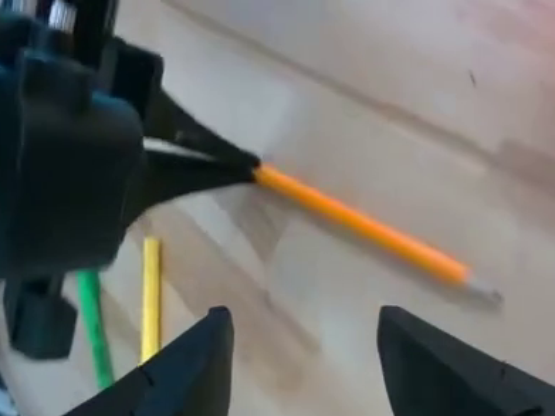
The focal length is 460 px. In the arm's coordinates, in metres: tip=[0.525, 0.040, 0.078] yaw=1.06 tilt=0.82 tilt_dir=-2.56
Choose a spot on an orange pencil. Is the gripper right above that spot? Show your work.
Orange pencil: at (359, 220)
Where the gripper would land: (455, 305)
Offset right in the picture ≈ -0.037 m
Offset up in the picture ≈ 0.032 m
Picture right, in the arm's axes = (cos(yaw), sin(yaw)) = (cos(1.06), sin(1.06)) = (0.489, 0.872)
Picture up, in the arm's axes = (-sin(yaw), cos(yaw)) = (-0.872, 0.489)
Move = offset right × picture right + offset up × picture up = -0.037 × (0.489, 0.872) + 0.032 × (-0.872, 0.489) = (-0.046, -0.017) m
New position = tip + move = (0.525, 0.040) + (-0.046, -0.017) = (0.479, 0.023) m
Distance to move = √((-0.046)² + (-0.017)²) = 0.049 m
Lined up (within 0.02 m)? 0.049 ≥ 0.02, so no
